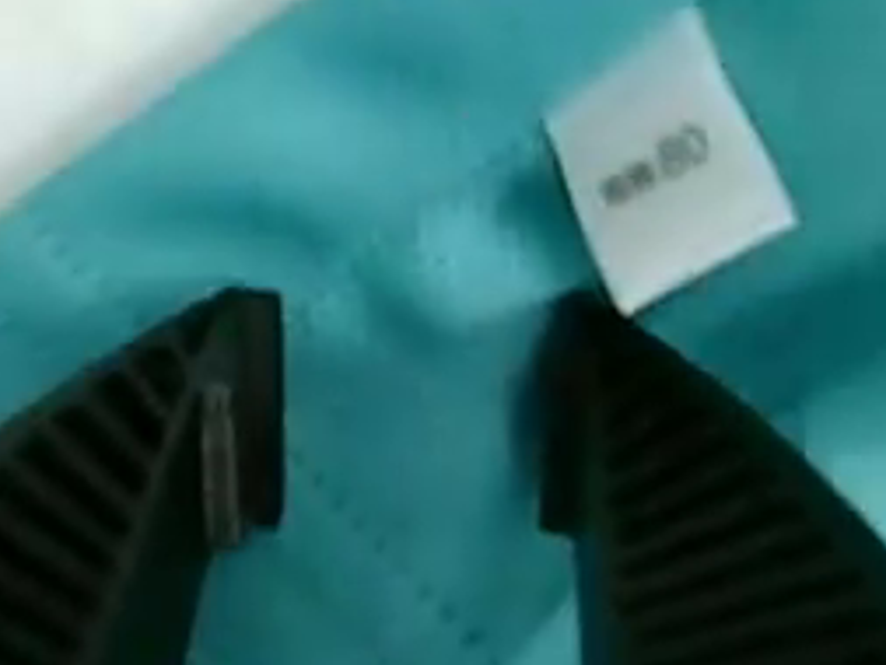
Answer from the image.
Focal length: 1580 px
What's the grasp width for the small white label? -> 15 mm
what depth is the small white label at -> 126 mm
